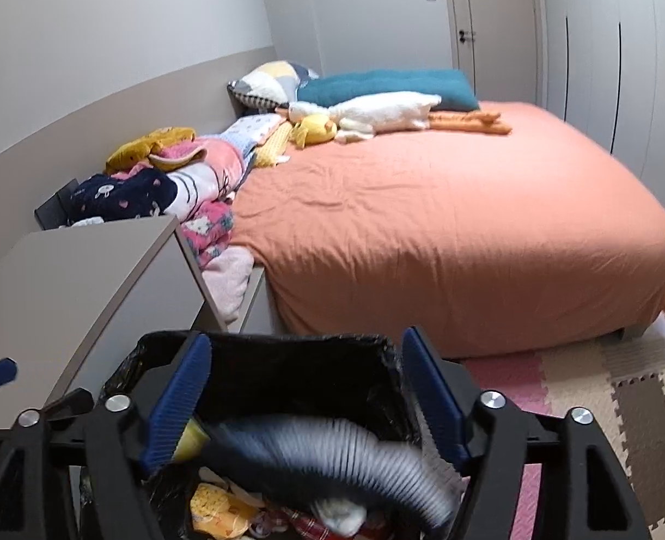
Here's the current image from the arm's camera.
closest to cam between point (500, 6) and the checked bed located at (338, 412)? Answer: This photo doesn't show any checked bed.
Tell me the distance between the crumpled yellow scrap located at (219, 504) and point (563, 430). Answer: 0.48m
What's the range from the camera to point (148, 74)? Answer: 0.97m
